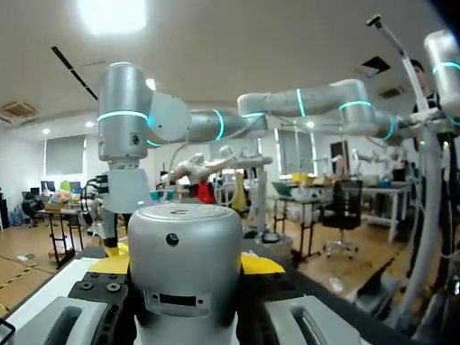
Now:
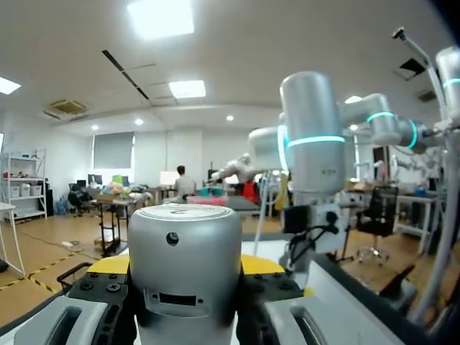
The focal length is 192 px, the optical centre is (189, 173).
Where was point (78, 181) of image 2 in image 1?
[32, 188]
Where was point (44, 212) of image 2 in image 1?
[0, 224]
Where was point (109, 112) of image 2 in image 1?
[59, 114]
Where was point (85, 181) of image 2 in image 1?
[38, 189]
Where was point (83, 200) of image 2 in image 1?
[37, 209]
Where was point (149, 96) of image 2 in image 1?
[98, 96]
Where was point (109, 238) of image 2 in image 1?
[62, 250]
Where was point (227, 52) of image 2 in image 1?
[180, 48]
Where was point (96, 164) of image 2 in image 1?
[49, 170]
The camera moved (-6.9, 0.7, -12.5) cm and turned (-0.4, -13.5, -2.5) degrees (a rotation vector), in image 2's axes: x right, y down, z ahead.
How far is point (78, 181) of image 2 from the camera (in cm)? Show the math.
Match in image 1: (32, 188)
Lens distortion: too large to triangulate
Depth by eye: about 516.7 cm
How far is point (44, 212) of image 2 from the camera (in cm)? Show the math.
Match in image 1: (0, 224)
Lens distortion: too large to triangulate
Depth by eye: about 368.5 cm
